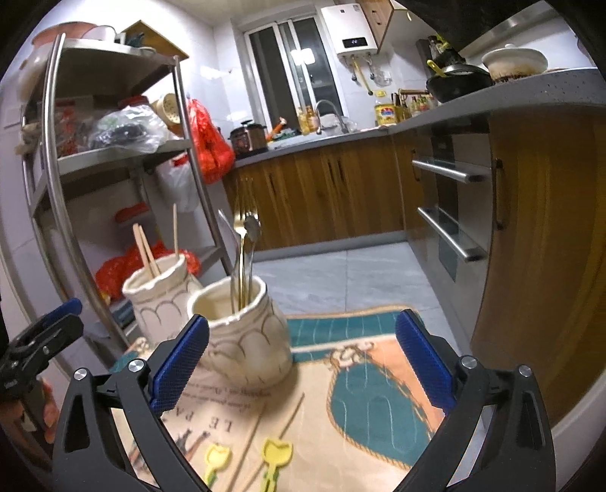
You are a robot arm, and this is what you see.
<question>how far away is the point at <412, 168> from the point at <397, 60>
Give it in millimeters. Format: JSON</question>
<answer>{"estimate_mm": 1094}</answer>
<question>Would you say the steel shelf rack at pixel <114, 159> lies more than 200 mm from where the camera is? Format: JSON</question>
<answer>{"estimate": true}</answer>
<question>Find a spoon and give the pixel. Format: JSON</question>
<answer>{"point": [252, 229]}</answer>
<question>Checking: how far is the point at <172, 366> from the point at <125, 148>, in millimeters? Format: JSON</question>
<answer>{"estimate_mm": 627}</answer>
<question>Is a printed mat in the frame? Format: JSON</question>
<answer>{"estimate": true}</answer>
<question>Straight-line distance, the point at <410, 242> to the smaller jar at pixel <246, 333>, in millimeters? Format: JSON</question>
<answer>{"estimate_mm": 1457}</answer>
